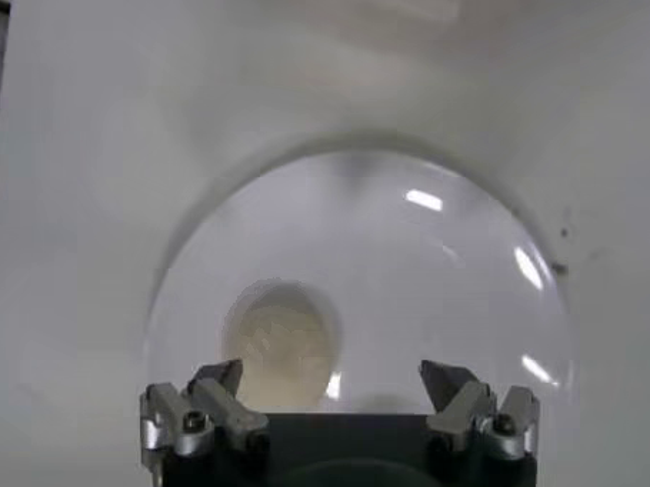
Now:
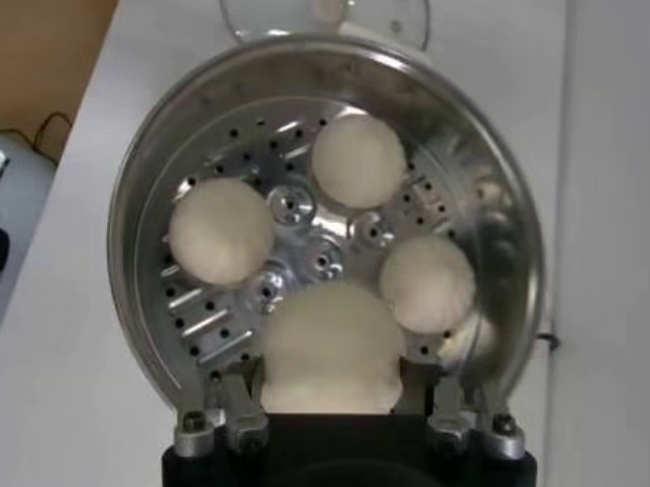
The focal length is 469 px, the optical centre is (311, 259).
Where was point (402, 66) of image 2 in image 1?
out of view
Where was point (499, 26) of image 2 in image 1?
out of view
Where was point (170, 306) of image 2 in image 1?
out of view
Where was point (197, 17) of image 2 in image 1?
out of view
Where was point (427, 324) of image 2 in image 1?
out of view
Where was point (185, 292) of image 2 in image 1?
out of view
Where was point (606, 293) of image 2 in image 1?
out of view
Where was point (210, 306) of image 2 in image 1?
out of view
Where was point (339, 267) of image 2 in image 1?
out of view
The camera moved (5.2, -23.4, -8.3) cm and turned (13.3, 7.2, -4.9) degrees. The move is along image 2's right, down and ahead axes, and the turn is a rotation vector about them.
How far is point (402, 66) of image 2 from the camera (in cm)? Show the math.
In image 1: out of view, so can't triangulate
Depth by eye ≈ 34.8 cm
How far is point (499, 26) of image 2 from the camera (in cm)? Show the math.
In image 1: out of view, so can't triangulate
Depth by eye ≈ 66.5 cm
